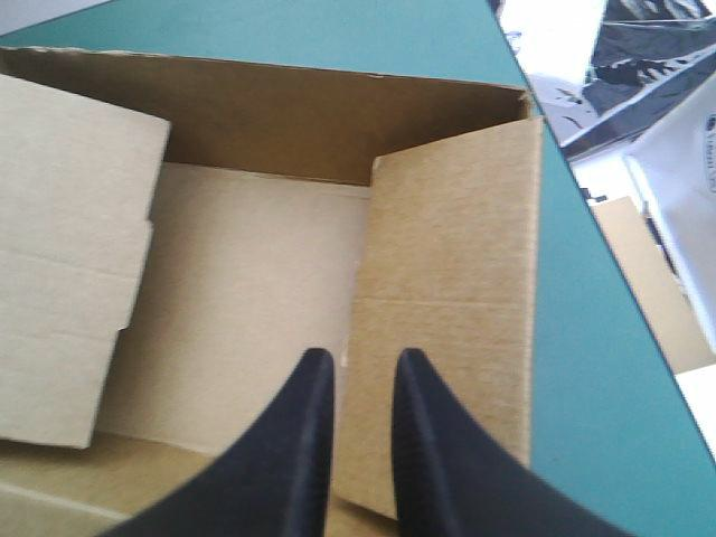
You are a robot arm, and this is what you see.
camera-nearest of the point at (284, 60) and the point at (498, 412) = the point at (498, 412)
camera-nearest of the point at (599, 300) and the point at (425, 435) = the point at (425, 435)
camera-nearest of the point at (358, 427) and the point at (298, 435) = the point at (298, 435)
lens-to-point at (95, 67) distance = 0.30 m
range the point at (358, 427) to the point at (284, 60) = 0.27 m
